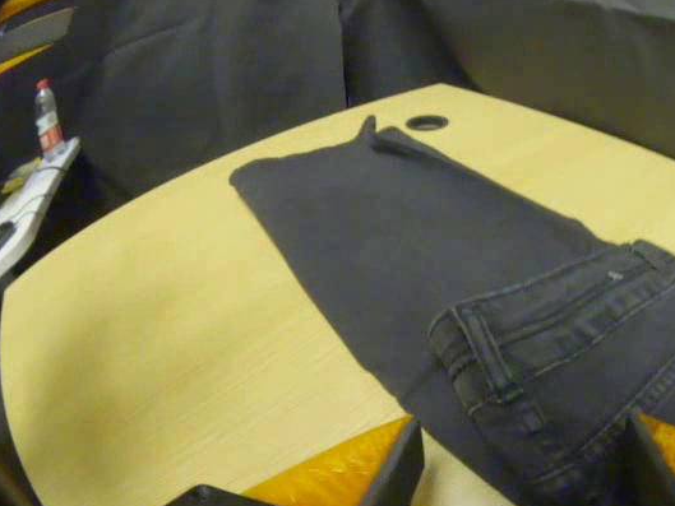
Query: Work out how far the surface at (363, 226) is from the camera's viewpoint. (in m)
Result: 0.305
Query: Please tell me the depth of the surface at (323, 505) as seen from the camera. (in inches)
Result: 3.7
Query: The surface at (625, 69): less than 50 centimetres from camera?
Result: Yes.
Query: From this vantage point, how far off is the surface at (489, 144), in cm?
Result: 39.7
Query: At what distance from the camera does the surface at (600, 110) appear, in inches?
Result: 14.9
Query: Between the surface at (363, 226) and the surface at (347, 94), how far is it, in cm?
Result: 64.3
